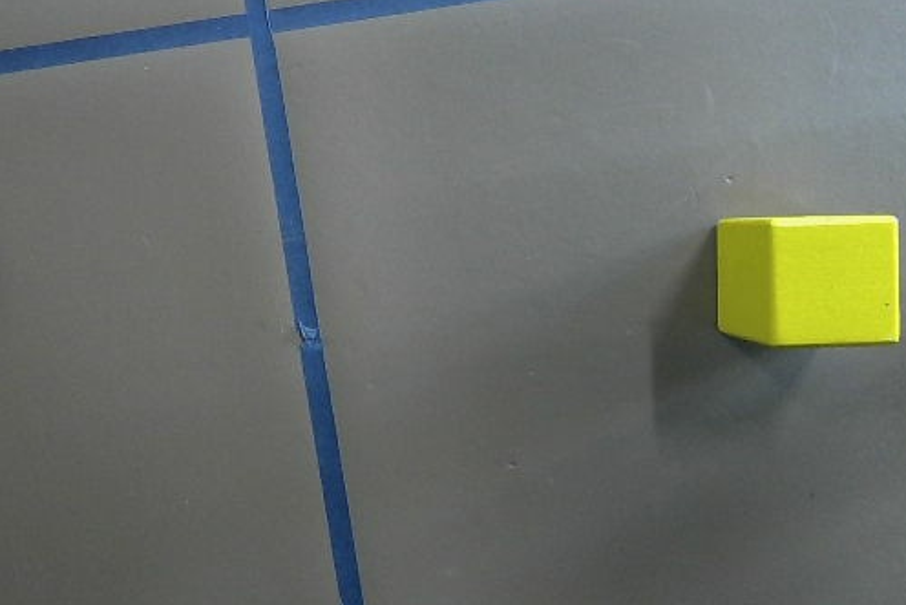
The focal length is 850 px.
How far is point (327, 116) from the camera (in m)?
0.36
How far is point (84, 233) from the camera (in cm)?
35.7
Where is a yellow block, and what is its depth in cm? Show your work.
Position in the image: (802, 280)
Edge pixels: (809, 216), (809, 344)
Size in pixels = 344 - 216 = 128 px
Real size ~ 4.8 cm
Depth = focal length * real size / size in pixels = 850 * 4.8 / 128 = 31.9 cm
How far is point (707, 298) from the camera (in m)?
0.37
